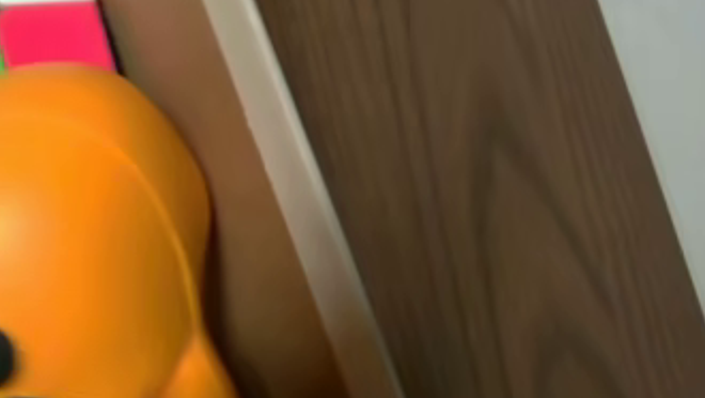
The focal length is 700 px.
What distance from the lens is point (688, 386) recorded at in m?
0.34

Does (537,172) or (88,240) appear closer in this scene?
(88,240)

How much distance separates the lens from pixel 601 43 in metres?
0.37

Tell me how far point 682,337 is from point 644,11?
6.18 inches

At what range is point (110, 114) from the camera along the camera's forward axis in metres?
0.13

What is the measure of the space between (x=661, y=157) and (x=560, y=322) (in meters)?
0.12

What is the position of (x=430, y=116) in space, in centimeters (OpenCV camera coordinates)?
(3.0, -3.3, 28.6)

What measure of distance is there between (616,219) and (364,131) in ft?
0.47

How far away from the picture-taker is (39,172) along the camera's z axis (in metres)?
0.12

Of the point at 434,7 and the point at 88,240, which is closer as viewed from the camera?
the point at 88,240

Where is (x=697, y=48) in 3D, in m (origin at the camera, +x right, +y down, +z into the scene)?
(0.157, -0.069, 0.343)

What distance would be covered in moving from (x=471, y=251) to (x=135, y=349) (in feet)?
0.59

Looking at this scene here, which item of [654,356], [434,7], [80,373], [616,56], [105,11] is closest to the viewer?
[80,373]

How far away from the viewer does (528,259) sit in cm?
29.8

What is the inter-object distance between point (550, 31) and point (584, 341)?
146 mm

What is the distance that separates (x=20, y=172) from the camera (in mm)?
115

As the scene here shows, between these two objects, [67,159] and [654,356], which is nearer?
[67,159]

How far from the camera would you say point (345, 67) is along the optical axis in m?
0.27

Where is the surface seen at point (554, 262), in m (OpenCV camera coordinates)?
(0.084, 0.027, 0.306)

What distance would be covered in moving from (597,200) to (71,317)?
0.888ft

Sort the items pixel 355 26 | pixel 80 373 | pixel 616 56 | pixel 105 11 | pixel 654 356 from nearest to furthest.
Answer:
1. pixel 80 373
2. pixel 105 11
3. pixel 355 26
4. pixel 654 356
5. pixel 616 56

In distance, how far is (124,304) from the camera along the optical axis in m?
0.12

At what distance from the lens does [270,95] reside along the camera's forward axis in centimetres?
12.7
